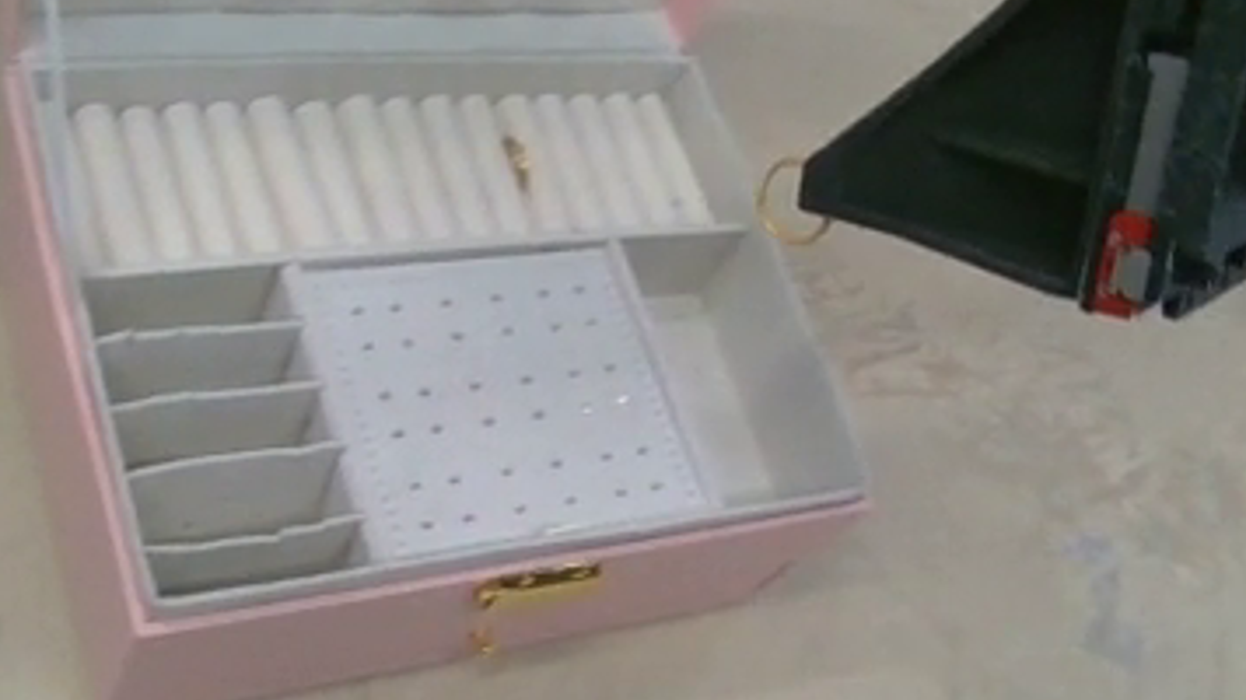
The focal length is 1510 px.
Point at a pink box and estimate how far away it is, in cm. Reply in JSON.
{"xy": [435, 411], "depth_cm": 42.5}
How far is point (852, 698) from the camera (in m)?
0.527
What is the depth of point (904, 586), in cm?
55.6
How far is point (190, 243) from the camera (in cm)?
42.6
